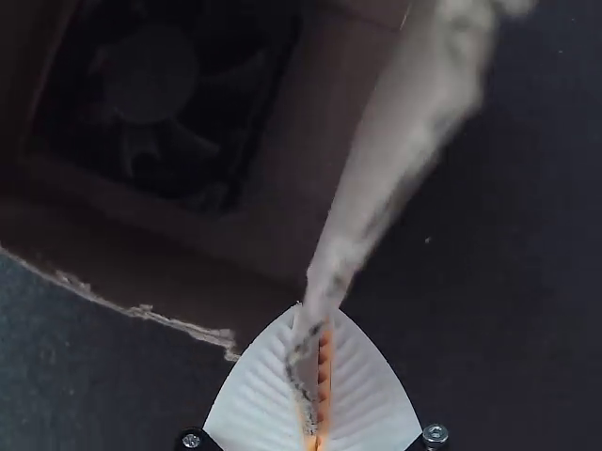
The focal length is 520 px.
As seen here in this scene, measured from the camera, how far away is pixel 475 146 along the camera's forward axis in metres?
0.21

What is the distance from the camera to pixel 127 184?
0.720 ft

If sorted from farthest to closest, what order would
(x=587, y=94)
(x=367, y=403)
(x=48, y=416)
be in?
(x=48, y=416) → (x=587, y=94) → (x=367, y=403)

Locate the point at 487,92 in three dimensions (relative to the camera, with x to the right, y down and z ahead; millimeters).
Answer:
(80, -65, 212)

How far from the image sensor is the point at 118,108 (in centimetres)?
21.3

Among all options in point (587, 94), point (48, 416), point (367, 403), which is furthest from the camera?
point (48, 416)

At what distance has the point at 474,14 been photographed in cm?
20.7

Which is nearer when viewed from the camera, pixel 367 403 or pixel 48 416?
pixel 367 403

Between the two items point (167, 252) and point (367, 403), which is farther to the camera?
point (167, 252)

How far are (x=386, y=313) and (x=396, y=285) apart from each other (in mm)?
13

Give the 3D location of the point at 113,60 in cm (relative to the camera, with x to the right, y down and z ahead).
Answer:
(-9.0, -8.1, 21.0)

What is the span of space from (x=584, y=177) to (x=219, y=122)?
0.561ft

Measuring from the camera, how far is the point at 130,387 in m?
0.23

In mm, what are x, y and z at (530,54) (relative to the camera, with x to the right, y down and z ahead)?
(104, -86, 208)

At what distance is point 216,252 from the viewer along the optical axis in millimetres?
224

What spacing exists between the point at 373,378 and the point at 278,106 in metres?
0.13

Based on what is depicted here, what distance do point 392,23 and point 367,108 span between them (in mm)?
42

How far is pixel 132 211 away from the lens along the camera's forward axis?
222mm

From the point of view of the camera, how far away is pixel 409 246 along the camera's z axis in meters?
0.22

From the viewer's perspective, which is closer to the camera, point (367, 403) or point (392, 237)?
point (367, 403)

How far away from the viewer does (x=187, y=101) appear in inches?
8.40

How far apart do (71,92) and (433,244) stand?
18.1cm

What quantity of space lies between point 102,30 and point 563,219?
0.771ft
